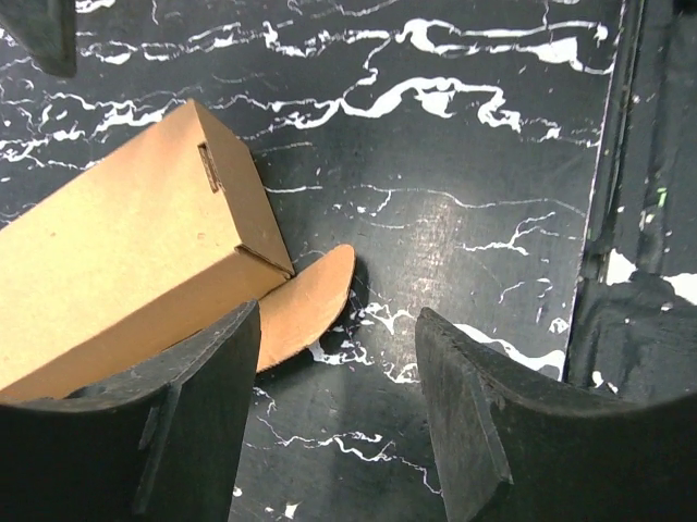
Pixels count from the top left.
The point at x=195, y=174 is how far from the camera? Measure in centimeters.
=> It's 19.6 centimeters away.
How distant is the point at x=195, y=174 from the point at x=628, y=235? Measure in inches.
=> Estimated: 7.5 inches.
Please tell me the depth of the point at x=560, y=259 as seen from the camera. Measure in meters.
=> 0.182 meters.
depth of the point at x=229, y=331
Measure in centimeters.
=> It's about 11.6 centimeters away.
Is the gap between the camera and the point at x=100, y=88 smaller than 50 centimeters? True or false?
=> true
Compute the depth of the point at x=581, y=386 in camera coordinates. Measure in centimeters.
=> I'd estimate 16.8 centimeters.
